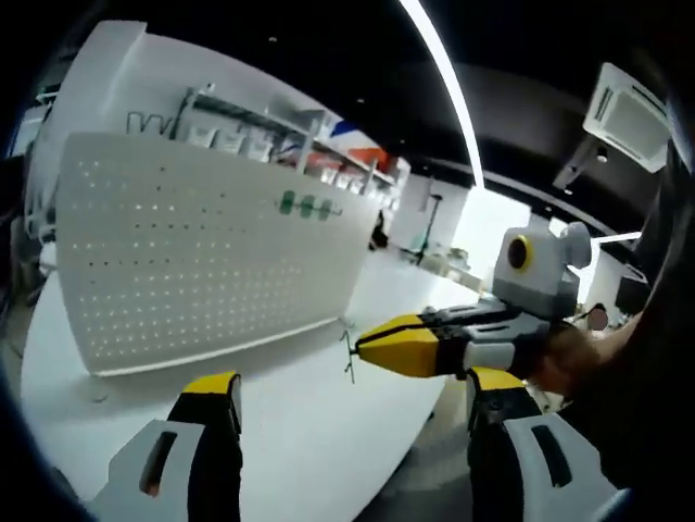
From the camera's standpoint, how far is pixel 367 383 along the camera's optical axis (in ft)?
1.501

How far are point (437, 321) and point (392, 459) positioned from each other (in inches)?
11.92

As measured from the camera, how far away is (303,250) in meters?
0.478

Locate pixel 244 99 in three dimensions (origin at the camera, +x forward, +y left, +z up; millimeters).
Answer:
(2042, 1282, 2017)

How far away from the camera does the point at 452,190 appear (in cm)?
502.2

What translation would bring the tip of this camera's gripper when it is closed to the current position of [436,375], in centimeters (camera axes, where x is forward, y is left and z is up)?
(-0.5, -5.3, -1.4)

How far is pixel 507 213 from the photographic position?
439.5 cm

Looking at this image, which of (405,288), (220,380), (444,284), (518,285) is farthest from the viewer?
(444,284)

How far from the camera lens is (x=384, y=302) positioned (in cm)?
96.6

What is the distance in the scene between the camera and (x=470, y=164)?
13.362ft

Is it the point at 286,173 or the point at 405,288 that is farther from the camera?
the point at 405,288

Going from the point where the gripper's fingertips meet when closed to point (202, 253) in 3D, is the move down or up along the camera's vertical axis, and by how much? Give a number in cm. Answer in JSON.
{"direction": "up", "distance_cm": 6.9}

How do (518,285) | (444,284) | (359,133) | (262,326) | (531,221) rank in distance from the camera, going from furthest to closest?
(531,221), (359,133), (444,284), (262,326), (518,285)

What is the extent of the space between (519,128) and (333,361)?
3.481 m

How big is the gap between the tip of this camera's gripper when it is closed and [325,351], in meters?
0.436

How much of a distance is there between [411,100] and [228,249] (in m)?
3.269

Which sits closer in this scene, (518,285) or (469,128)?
(518,285)

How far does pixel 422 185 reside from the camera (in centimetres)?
502.5

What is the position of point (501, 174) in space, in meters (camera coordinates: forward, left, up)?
(3.784, -3.133, 1.901)

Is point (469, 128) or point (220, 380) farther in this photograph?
point (469, 128)

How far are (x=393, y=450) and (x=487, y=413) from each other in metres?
0.347

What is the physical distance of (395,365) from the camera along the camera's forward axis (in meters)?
0.123

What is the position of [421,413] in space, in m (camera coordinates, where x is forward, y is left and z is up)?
(0.394, -0.149, -0.307)

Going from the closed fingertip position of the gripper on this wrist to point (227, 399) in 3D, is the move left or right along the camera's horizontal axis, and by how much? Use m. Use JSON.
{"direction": "left", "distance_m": 0.048}

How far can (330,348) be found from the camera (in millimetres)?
548

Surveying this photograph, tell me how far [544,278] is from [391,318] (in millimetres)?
736

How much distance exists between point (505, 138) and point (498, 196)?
7.697 feet
